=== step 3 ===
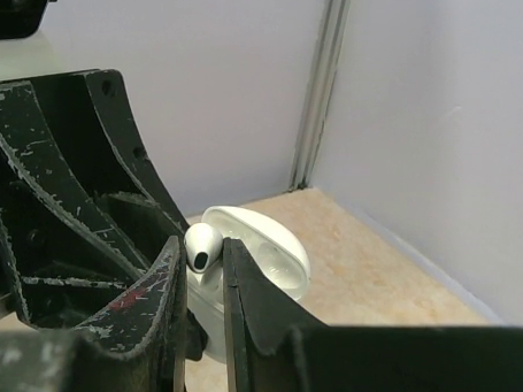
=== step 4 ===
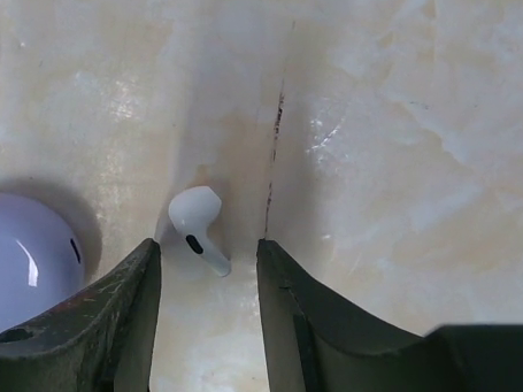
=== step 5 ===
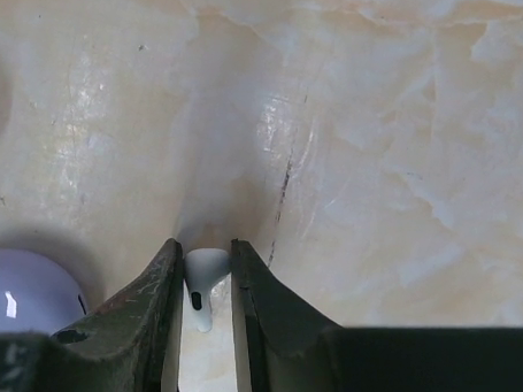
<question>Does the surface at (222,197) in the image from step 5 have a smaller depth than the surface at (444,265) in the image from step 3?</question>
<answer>yes</answer>
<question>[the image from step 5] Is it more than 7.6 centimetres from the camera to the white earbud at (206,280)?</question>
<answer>yes</answer>
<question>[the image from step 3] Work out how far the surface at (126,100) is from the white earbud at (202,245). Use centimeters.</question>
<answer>9.5 centimetres</answer>
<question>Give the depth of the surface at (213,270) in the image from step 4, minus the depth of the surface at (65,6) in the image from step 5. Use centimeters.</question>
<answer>3.7 centimetres</answer>
